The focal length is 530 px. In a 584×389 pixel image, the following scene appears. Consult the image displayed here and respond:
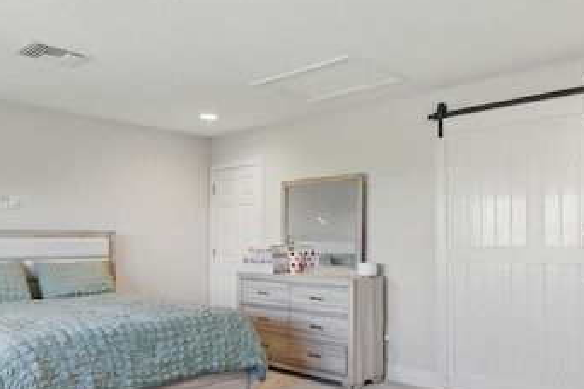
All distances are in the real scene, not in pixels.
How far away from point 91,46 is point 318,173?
2.21 metres

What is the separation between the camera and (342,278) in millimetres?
4134

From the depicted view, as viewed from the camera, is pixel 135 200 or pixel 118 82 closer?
pixel 118 82

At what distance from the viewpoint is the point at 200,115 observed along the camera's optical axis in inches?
199

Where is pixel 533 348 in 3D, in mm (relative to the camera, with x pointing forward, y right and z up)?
(3384, 1653, -1057)

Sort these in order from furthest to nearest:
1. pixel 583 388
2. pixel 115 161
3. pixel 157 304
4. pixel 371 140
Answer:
pixel 115 161 → pixel 371 140 → pixel 157 304 → pixel 583 388

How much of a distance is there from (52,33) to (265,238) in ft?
9.14

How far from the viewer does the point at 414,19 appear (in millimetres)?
2838

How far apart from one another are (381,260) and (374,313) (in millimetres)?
457

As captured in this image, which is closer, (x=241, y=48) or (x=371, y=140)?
(x=241, y=48)

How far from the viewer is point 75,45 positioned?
3383mm

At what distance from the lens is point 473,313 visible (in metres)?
3.72

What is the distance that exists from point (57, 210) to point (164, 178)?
1.14m

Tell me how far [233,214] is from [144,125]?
126 cm

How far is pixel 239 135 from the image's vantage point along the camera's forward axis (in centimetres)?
581

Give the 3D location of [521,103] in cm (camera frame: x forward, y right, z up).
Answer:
(357, 160, 63)

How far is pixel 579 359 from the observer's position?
3167 mm

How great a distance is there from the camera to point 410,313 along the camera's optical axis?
415 cm

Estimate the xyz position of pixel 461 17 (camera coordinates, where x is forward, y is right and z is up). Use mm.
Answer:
(2786, 909, 931)

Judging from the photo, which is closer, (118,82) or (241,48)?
(241,48)

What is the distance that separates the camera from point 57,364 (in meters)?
2.70

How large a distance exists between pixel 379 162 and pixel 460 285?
126 centimetres

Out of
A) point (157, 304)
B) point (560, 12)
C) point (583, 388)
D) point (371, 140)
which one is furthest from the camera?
point (371, 140)
